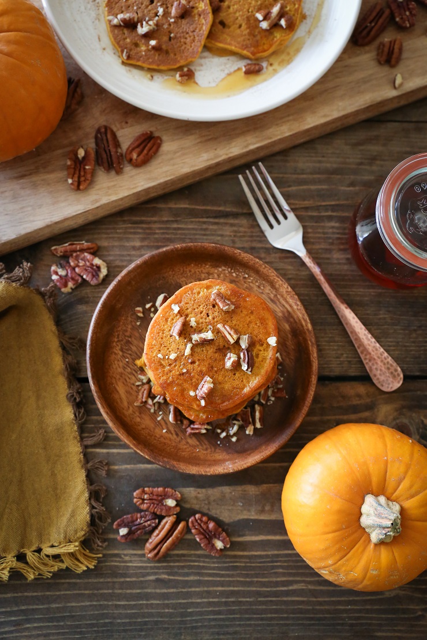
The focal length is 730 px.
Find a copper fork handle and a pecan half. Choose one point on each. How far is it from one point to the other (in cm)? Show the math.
Copper fork handle: at (360, 336), depth ~ 55.7 cm
Pecan half: at (108, 150), depth ~ 55.0 cm
Gap across the image ~ 23.7 cm
Depth gap = 55.7 - 55.0 = 0.7 cm
Distance = sqrt(gap across the image**2 + depth gap**2) = sqrt(23.7**2 + 0.7**2) = 23.7 cm
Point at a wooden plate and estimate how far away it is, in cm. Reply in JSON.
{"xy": [129, 347], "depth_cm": 53.8}
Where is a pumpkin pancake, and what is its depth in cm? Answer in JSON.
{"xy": [208, 349], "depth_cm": 49.9}
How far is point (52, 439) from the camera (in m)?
0.545
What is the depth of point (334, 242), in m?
0.572
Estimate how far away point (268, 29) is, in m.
0.537
